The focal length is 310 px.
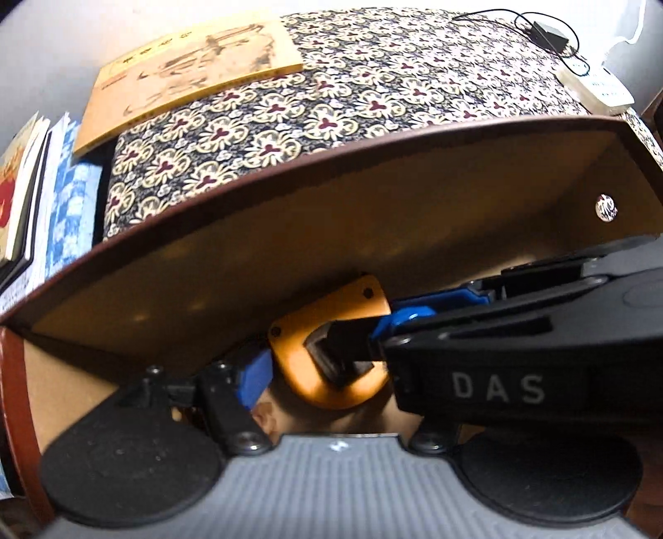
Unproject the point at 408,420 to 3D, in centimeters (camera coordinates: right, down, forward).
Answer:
(3.6, 7.7, 14.9)

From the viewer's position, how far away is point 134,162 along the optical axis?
20.5 centimetres

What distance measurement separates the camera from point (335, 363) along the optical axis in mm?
136

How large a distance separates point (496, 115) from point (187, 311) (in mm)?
295

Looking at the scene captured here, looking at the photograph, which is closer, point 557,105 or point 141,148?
point 141,148

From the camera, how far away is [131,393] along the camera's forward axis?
72 millimetres

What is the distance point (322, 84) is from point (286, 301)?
19.6 cm

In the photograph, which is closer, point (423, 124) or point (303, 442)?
point (303, 442)

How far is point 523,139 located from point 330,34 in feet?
0.989

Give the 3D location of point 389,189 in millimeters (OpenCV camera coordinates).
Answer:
(16, -28, 98)

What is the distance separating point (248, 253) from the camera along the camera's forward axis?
0.329 feet

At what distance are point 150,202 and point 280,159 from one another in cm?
10.2

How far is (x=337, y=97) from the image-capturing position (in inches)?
9.04

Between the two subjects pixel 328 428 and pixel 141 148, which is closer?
pixel 328 428

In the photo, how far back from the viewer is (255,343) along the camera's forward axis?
0.142 m

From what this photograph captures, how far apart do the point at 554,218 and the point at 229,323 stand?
0.235m

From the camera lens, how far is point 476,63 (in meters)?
0.272

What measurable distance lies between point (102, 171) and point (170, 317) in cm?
25.1

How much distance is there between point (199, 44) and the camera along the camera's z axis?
0.249 metres

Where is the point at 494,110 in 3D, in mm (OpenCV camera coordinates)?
(149, -160, 241)

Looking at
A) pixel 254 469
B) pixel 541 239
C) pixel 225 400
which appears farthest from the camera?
pixel 541 239

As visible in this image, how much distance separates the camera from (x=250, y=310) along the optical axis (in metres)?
0.147

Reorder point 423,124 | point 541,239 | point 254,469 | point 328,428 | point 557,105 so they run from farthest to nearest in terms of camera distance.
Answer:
point 557,105 → point 423,124 → point 541,239 → point 328,428 → point 254,469
